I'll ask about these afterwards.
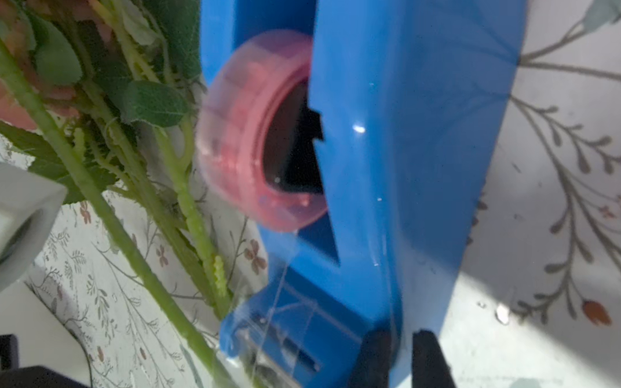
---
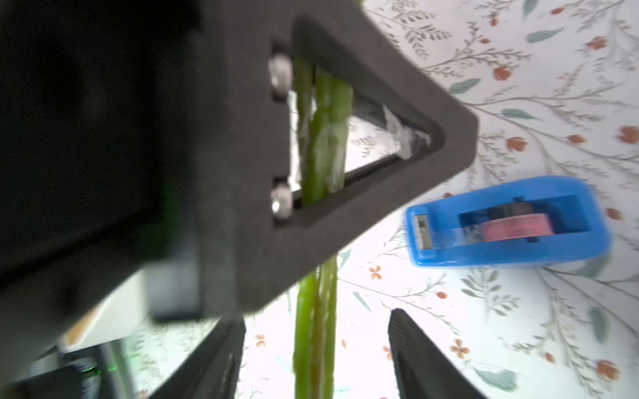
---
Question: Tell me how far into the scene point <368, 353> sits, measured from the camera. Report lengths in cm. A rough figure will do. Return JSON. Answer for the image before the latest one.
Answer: {"result_cm": 9}

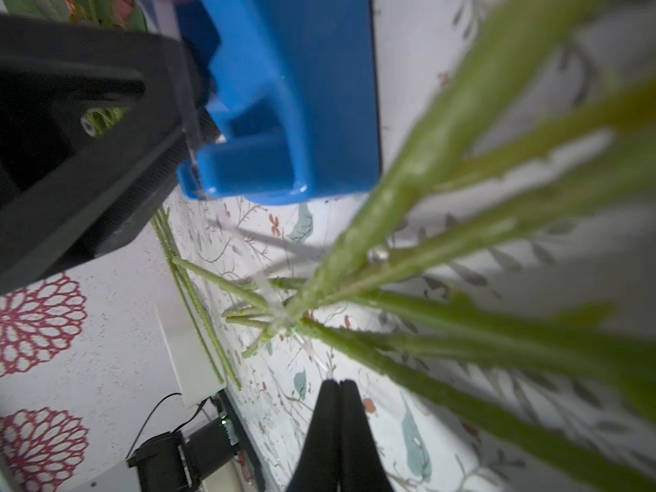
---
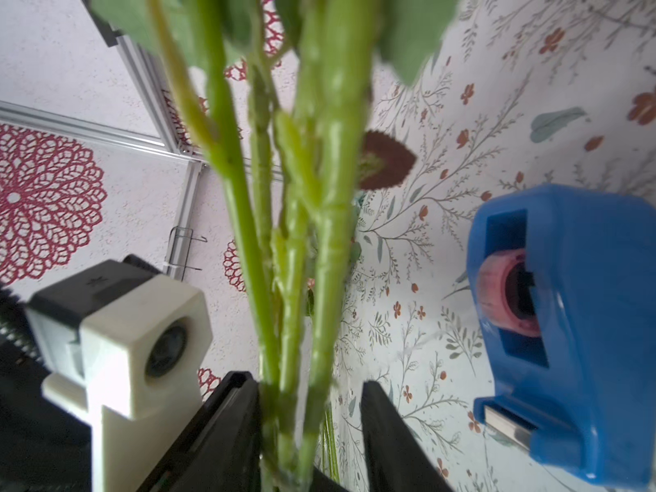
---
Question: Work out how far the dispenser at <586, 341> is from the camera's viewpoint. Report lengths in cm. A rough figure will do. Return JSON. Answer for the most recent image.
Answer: {"result_cm": 12}

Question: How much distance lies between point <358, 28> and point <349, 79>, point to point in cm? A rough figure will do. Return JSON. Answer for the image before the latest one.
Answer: {"result_cm": 1}

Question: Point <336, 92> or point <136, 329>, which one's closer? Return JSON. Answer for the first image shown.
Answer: {"result": "point <336, 92>"}

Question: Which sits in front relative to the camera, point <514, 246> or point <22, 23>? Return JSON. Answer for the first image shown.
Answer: {"result": "point <514, 246>"}

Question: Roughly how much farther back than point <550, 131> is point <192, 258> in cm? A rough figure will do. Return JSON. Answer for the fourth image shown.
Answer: {"result_cm": 51}

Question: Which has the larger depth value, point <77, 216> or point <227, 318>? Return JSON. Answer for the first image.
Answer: {"result": "point <77, 216>"}

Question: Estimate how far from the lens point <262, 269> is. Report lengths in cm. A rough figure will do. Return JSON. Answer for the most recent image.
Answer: {"result_cm": 7}

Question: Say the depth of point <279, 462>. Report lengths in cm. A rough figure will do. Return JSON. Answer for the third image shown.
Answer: {"result_cm": 29}

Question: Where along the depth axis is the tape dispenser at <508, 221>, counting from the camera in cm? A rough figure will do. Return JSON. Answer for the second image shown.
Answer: {"result_cm": 15}

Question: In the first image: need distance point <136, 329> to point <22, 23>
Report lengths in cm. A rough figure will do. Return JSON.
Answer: {"result_cm": 18}

